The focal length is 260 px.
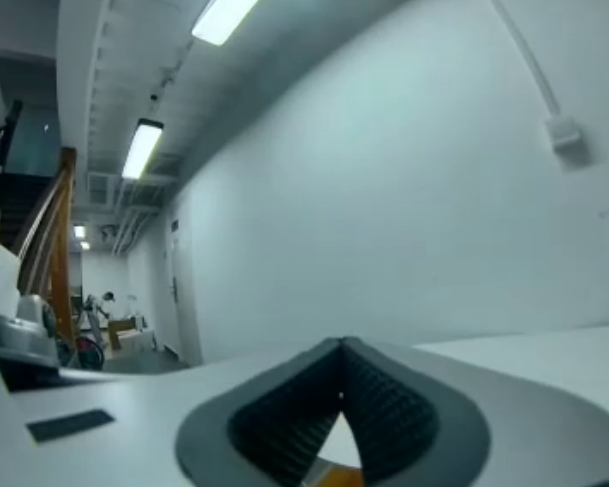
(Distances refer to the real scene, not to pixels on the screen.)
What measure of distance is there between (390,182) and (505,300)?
597 mm

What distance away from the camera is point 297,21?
4.216ft

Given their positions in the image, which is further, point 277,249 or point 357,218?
point 277,249

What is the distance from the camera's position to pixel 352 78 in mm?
1065

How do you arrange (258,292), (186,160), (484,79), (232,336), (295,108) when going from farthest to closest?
1. (186,160)
2. (232,336)
3. (258,292)
4. (295,108)
5. (484,79)

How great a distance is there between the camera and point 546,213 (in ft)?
1.859

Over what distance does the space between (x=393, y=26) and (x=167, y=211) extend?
334.1cm

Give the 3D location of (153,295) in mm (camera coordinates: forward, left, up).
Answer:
(4106, 2484, -897)

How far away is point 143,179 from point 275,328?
238.5cm

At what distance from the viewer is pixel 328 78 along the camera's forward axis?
1.178 meters

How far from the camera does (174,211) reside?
3.063 metres

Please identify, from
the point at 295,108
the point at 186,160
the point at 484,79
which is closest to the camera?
the point at 484,79

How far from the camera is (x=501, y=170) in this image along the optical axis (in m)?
0.653

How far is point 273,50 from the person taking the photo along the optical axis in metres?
1.521

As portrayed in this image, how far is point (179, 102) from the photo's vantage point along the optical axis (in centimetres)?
193.7

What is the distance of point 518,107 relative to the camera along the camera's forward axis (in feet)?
1.904

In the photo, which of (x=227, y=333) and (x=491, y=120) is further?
(x=227, y=333)

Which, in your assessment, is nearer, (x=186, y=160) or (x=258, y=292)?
(x=258, y=292)

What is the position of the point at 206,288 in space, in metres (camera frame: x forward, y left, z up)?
(2.339, 0.882, -0.418)

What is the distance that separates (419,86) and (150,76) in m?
1.891

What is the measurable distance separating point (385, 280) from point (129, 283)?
5350 millimetres

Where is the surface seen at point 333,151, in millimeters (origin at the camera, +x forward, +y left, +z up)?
(1175, -133, 435)

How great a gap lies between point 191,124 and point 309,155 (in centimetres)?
164.4
